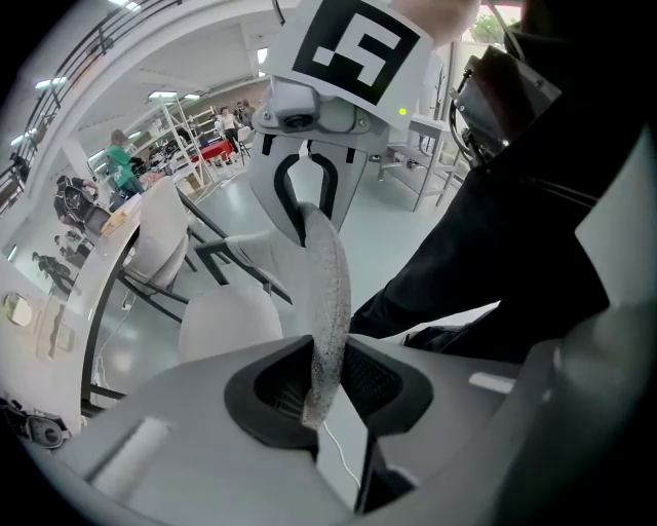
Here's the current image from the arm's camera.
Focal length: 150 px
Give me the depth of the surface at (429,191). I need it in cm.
116.5 cm

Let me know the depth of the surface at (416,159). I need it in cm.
104.2 cm

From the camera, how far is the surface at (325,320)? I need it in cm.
9.5 cm

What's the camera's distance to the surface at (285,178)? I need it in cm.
12.7 cm

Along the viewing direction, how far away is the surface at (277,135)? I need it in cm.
9.8 cm

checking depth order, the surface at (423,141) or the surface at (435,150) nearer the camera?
the surface at (435,150)

